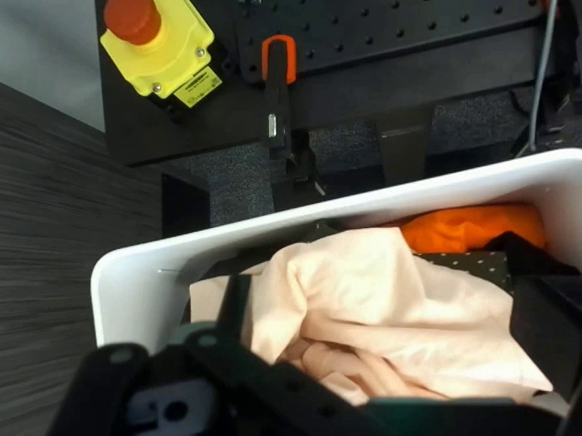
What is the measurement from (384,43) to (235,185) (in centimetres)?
90.6

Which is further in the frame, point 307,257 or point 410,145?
point 410,145

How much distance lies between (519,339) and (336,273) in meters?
0.189

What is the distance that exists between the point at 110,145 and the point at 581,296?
41.1 centimetres

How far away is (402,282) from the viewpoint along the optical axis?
346 mm

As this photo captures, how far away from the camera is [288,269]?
334 millimetres

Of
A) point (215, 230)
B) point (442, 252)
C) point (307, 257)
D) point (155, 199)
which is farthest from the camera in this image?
point (155, 199)

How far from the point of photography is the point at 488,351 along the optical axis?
321 mm

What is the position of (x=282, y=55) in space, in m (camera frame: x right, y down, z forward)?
(-0.007, -0.136, 0.410)

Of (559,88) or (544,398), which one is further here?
(559,88)

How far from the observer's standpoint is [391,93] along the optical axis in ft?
1.346

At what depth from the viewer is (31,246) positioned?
0.651 metres

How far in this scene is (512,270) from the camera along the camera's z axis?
383 mm

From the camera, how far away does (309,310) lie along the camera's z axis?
0.345 metres

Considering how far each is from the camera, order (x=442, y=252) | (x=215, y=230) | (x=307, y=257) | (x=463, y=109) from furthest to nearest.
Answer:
(x=463, y=109) → (x=442, y=252) → (x=215, y=230) → (x=307, y=257)

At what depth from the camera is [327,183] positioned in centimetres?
118.6

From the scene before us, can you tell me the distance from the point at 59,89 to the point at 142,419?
1041 millimetres

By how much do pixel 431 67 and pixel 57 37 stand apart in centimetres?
88.7

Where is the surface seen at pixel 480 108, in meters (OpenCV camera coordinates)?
(0.462, -0.267, 1.187)

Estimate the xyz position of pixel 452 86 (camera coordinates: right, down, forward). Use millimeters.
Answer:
(132, -108, 399)

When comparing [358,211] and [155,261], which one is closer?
[358,211]

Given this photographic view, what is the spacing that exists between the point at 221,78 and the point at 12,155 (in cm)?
35.7

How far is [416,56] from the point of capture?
40.8 cm
